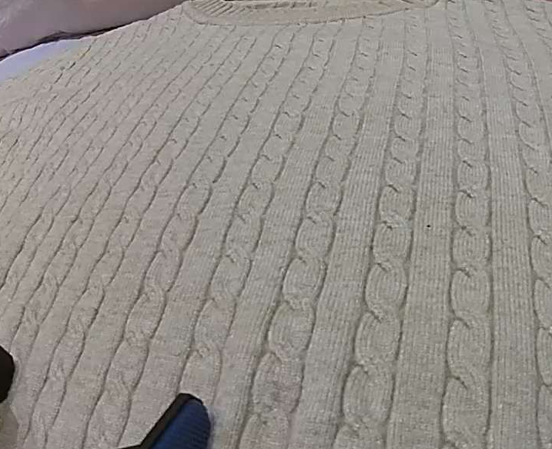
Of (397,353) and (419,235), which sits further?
(419,235)

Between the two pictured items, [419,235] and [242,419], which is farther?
[419,235]

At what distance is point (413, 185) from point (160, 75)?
14.9 cm

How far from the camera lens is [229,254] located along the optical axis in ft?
0.496

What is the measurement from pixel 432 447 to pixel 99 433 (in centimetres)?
7.5

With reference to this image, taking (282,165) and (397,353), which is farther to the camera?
(282,165)

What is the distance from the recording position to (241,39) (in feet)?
0.888

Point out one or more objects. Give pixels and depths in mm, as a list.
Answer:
- sweater [396,242]: 143 mm

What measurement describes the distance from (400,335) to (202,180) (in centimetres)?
8.8

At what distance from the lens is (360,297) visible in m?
0.131

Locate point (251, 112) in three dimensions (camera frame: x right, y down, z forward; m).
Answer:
(-0.011, -0.043, 0.209)

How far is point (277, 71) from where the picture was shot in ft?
0.769

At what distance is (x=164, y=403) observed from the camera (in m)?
0.119

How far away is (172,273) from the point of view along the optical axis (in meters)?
0.149

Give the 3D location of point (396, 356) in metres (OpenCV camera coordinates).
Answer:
(0.026, 0.029, 0.117)

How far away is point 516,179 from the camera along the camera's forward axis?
6.11 inches

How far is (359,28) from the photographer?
0.260m

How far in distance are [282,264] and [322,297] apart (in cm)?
1.7
